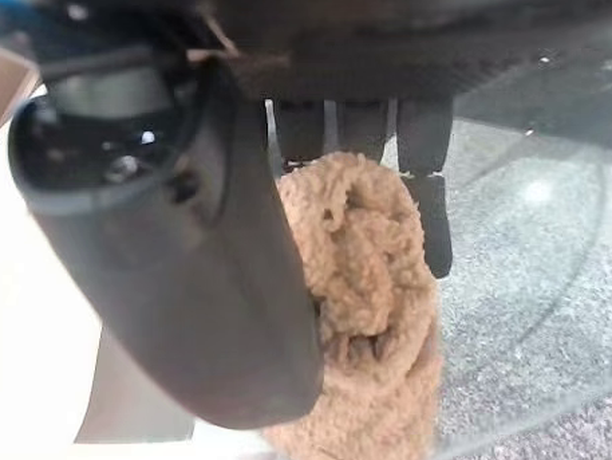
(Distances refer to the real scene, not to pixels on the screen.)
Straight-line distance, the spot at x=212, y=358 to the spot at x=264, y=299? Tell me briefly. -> Around 0.6 inches.
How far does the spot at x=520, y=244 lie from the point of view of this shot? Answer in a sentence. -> It's roughly 19.1 inches from the lens.
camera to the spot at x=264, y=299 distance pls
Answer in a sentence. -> The spot at x=264, y=299 sits about 2.8 inches away.
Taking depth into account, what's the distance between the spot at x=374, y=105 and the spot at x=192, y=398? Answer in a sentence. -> It comes to 2.9 inches.
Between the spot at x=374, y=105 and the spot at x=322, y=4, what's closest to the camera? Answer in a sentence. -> The spot at x=322, y=4 is nearer.
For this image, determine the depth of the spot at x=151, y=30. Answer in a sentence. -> That's 2.1 inches.
